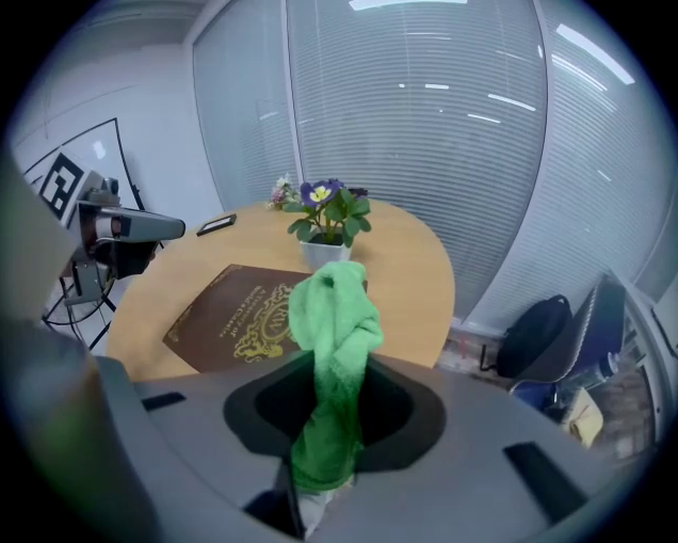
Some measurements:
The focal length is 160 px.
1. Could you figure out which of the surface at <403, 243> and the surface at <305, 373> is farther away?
surface at <403, 243>
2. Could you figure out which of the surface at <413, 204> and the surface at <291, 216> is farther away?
surface at <413, 204>
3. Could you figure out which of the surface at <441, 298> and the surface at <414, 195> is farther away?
surface at <414, 195>
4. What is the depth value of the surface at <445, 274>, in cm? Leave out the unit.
25.5
